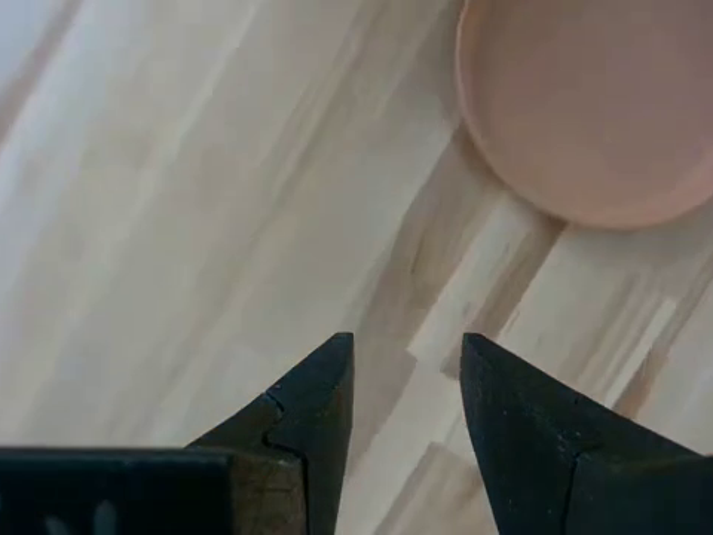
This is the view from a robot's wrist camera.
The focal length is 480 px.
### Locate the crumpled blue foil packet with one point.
I don't see the crumpled blue foil packet anywhere in the frame.

### Depth to point 291,305, please. Report lengths in millimetres.
The camera sees point 291,305 at a depth of 292 mm.

### What depth would a depth sensor at the camera report for the terracotta plate @ 618,103? Report lengths in millimetres.
The z-distance from the camera to the terracotta plate @ 618,103 is 286 mm.

